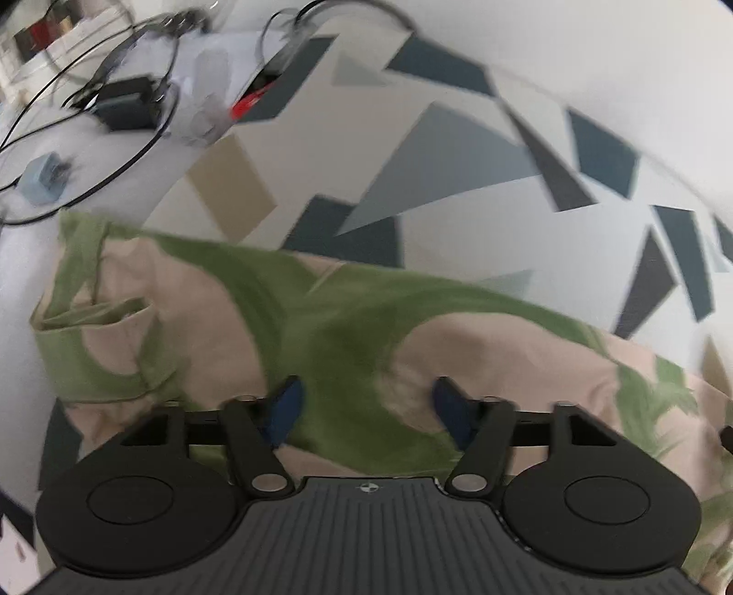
What depth would a depth sensor at the camera report for the spot at (131,167) (centimeters)? Answer in JSON.
Answer:
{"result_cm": 19.2}
which one closer to camera, the spot at (465,19) or the spot at (440,244)? Answer in JSON.
Answer:
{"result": "spot at (440,244)"}
Give me the depth of the spot at (285,32). Use centimeters. Answer in JSON.
Answer:
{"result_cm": 27.7}
What is the distance between the spot at (306,69) and the spot at (440,244), measured point to point (centimeters)? Answer in JSON.
Answer:
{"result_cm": 21.3}
Where along the depth axis is the spot at (450,101), counting from the camera (centimeters)? Answer in JSON.
Answer:
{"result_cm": 25.5}
Find the depth of the spot at (442,68). Use centimeters. Answer in JSON.
Answer:
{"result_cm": 27.3}
Camera distance of the spot at (306,69) (centimeters)? Answer in JSON.
Answer:
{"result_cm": 25.8}
